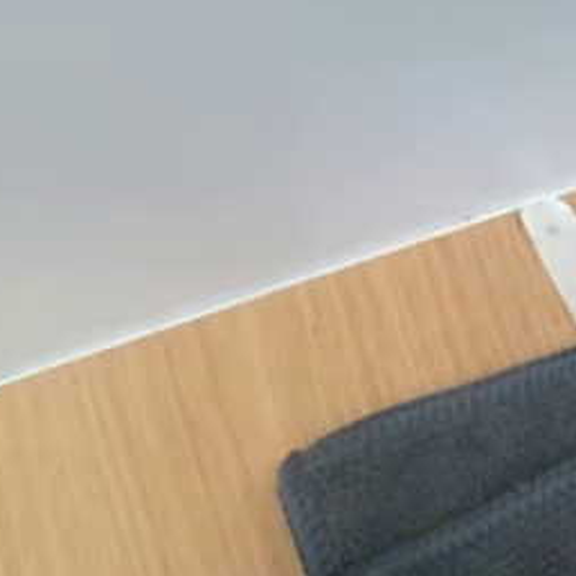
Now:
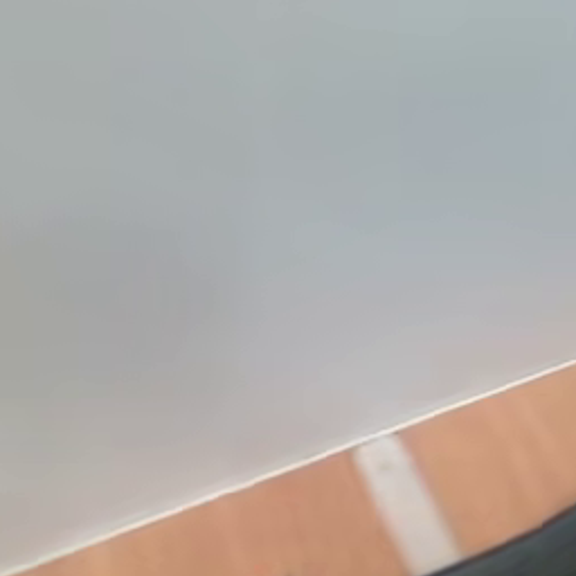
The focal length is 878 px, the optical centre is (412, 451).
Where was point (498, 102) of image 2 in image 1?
out of view
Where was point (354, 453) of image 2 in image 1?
[521, 215]
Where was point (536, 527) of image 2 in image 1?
out of view
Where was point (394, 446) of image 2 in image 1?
[565, 209]
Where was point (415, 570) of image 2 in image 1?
out of view
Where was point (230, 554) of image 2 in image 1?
[388, 313]
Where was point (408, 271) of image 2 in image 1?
out of view
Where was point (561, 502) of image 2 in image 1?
out of view
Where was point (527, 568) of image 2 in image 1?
out of view
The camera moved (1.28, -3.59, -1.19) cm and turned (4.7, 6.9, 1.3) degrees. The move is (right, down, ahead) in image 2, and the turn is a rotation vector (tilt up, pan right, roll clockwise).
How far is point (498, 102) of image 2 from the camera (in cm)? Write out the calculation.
In image 1: out of view, so can't triangulate
Estimated depth: about 13.3 cm
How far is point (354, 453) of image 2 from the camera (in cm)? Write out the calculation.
In image 1: (521, 215)
Lens distortion: small
Corrected for the turn = (521, 215) rotated by (-4.7, -6.9, -1.3) degrees = (409, 291)
Disparity in y = 291 - 453 = -162 px
Pixels from centre = 291 - 451 = -160 px
Depth = (focal length * move down - pixels from centre * move ahead) / disparity = (878 * (-3.59) - (-160) * (-1.19)) / (-162) = (-3152.02 - 190.4) / (-162) = -3342.42 / (-162) = 20.6 cm
